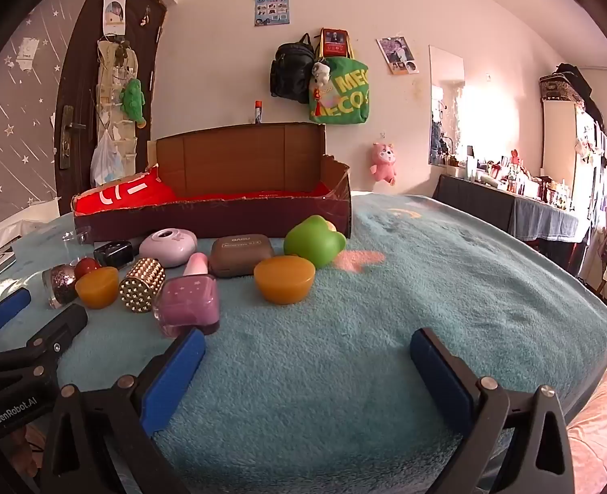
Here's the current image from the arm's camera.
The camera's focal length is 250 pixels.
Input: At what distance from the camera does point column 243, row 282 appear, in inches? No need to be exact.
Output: Roughly 7 in.
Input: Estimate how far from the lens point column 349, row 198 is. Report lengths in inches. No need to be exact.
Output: Roughly 9 in.
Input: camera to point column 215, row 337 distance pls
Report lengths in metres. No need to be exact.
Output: Approximately 0.11 m.
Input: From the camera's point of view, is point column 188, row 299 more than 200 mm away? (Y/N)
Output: N
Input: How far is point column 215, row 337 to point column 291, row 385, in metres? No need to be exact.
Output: Around 0.05 m, point to point.
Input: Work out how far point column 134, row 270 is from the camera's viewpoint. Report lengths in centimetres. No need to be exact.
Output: Its depth is about 13 cm.
